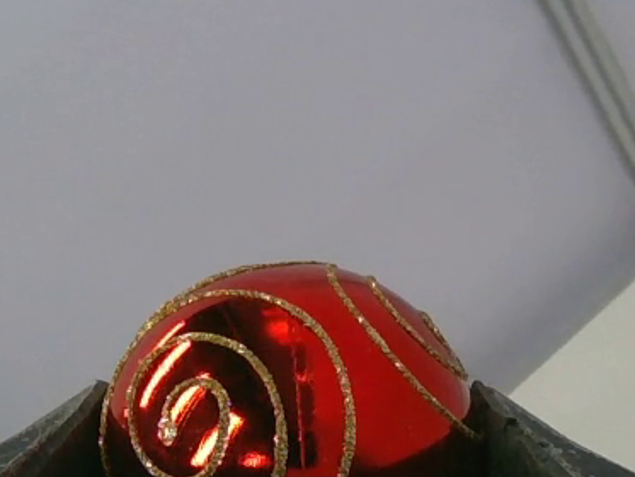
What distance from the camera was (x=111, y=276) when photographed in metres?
0.66

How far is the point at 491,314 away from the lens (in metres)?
0.81

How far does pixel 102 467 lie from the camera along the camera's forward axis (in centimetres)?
9.3

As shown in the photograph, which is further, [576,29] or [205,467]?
[576,29]

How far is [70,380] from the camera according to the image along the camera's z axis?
67.6cm

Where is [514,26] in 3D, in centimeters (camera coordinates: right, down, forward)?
(20.8, -22.1, 72.6)

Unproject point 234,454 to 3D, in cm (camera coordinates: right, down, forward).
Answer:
(-1.3, 3.5, 10.4)

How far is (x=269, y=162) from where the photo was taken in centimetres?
68.5

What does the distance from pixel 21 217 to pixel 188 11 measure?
0.24 meters

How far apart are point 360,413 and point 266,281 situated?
0.099 ft

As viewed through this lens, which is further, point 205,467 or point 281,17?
point 281,17

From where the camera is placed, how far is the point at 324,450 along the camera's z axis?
0.10 m

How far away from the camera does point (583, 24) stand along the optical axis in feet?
2.38

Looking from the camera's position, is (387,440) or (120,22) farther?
(120,22)

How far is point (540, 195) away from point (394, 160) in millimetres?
192

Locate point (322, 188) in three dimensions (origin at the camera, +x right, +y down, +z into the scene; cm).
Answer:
(0.5, -5.1, 70.7)

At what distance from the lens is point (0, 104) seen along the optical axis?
0.60 m

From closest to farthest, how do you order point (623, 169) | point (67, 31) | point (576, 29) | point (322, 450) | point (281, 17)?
1. point (322, 450)
2. point (67, 31)
3. point (281, 17)
4. point (576, 29)
5. point (623, 169)

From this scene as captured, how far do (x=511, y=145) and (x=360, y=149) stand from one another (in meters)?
0.18

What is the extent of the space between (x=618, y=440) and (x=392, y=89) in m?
0.41

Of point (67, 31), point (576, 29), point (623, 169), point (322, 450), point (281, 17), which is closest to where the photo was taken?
point (322, 450)

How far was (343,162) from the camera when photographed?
70.8 centimetres

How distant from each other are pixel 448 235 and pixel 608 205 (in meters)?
0.22
